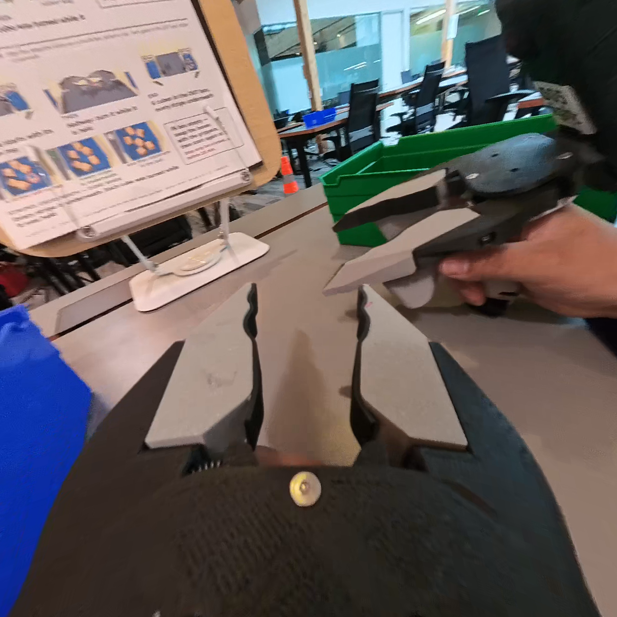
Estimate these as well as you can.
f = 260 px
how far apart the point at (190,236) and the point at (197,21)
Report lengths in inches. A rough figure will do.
approx 68 in
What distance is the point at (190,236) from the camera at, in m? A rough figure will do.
The point at (190,236) sits about 1.87 m away.
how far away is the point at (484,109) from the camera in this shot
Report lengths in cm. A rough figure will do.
It's 169 cm away.
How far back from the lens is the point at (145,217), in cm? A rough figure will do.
Depth: 30 cm.
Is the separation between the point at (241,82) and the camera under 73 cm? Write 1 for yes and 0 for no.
1
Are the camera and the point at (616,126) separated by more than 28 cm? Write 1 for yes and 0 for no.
0
